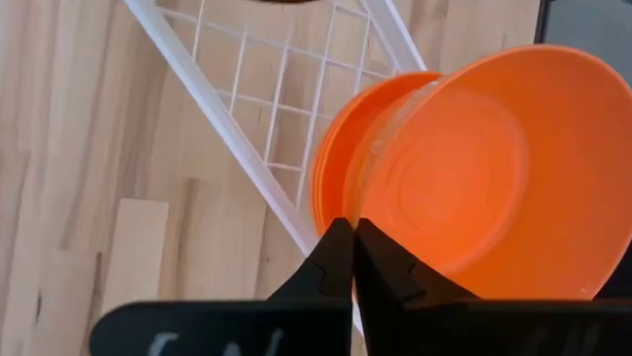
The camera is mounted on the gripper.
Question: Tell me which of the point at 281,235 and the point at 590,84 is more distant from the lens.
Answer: The point at 281,235

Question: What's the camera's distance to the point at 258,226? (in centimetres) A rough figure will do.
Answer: 35 centimeters

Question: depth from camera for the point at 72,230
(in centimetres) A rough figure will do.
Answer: 29 centimeters

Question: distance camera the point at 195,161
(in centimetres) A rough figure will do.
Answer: 32 centimeters

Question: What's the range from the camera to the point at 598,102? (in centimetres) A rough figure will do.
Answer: 12 centimeters

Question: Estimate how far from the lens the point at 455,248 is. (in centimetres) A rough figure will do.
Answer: 16 centimeters

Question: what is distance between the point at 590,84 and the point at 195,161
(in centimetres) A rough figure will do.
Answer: 30 centimeters

